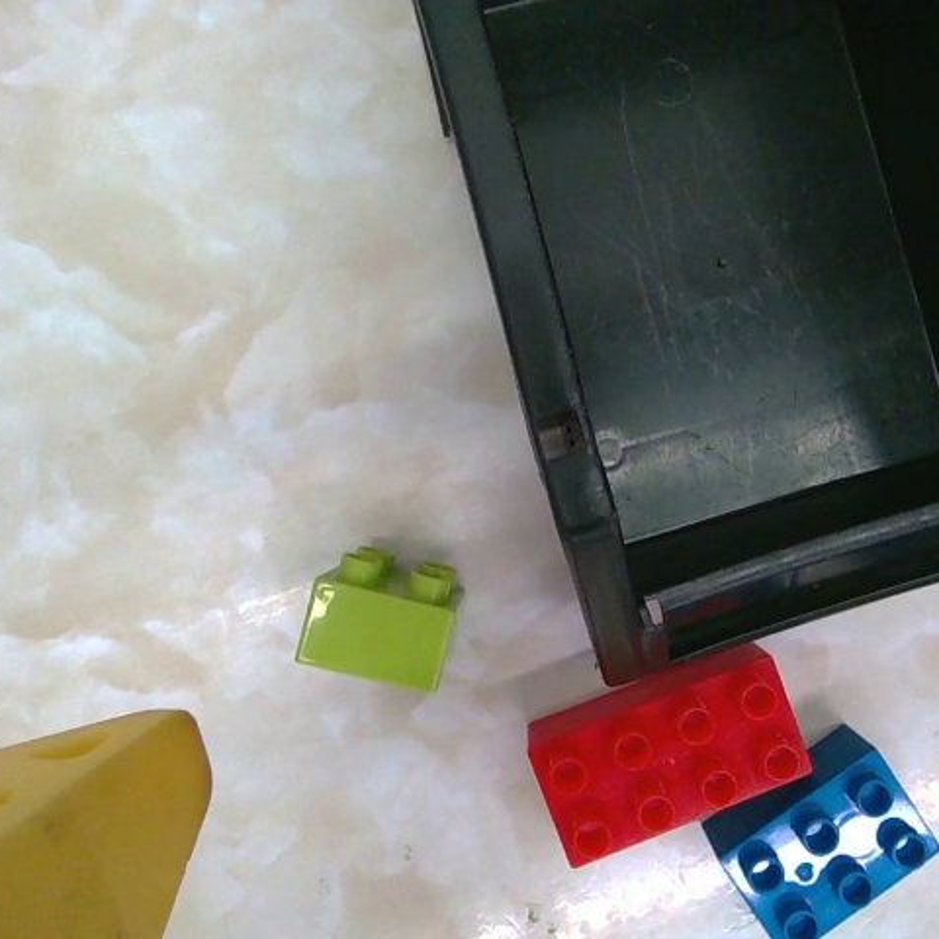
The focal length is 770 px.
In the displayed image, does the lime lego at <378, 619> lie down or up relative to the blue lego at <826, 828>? Up
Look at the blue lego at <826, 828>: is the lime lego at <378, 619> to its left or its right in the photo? Left
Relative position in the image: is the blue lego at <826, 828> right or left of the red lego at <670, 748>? Right
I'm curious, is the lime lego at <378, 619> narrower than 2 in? Yes
